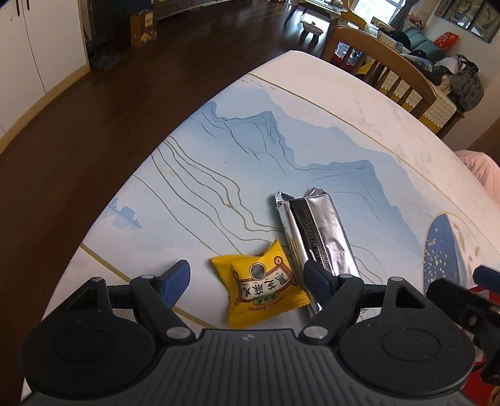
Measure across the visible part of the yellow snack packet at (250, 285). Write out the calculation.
Real size ≈ 4.7 cm
Opposite edges: (228, 292), (293, 274)
Size in the image = √((293 - 228)² + (292 - 274)²) = 67 px
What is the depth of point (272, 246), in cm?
16.5
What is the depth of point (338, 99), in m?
0.314
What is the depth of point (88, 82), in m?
1.205
